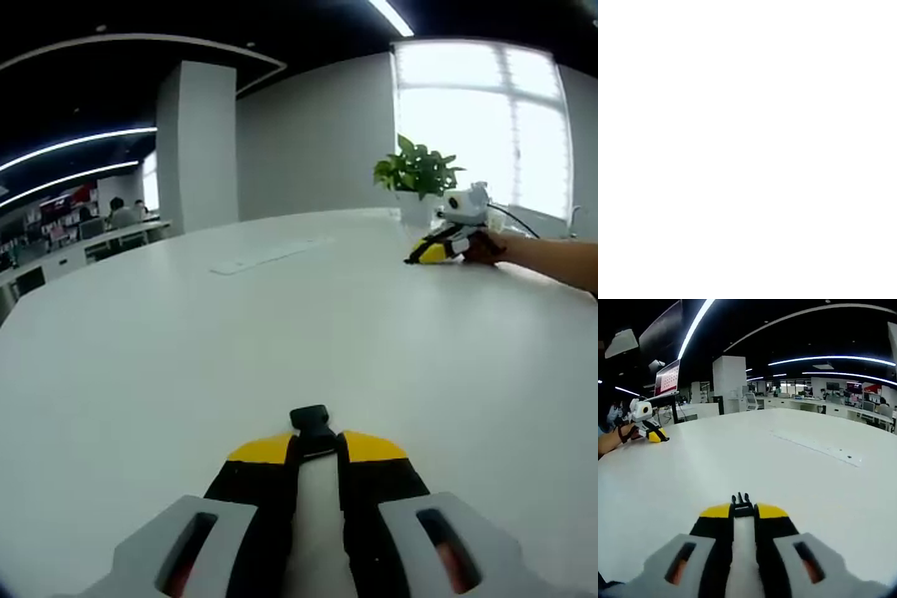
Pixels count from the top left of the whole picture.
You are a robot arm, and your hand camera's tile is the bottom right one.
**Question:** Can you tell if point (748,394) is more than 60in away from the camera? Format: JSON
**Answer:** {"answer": true}

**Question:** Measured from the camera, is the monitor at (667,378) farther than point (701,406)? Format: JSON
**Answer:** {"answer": false}

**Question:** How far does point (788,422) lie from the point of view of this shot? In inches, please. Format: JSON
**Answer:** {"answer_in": 19.2}

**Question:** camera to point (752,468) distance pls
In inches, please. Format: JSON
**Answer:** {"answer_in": 7.8}

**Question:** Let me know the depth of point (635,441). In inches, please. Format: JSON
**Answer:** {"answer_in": 15.8}

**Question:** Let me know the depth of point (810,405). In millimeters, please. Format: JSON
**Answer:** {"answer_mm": 2721}

